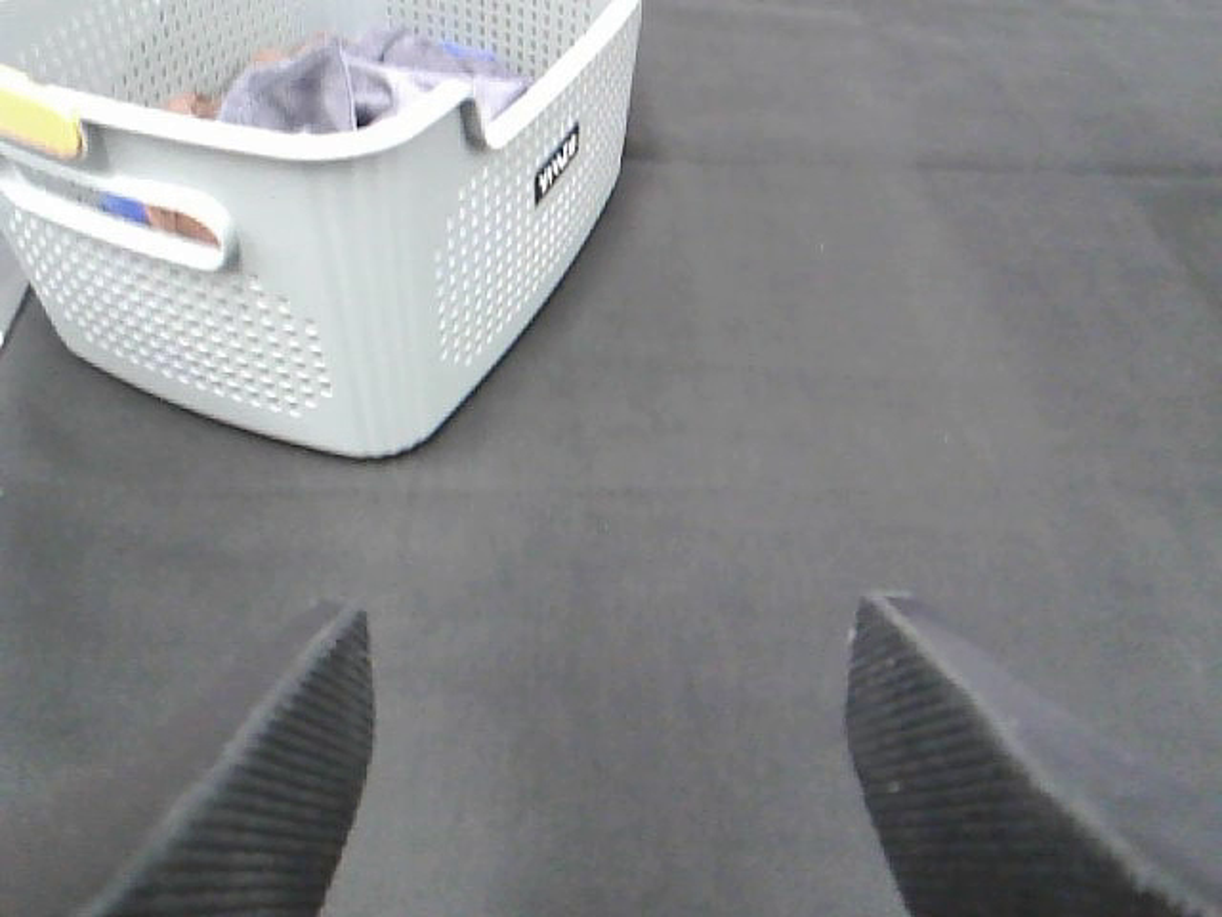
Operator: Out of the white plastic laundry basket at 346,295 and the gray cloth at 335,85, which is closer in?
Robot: white plastic laundry basket
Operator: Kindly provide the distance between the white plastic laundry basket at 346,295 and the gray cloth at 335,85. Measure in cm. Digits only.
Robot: 19.3
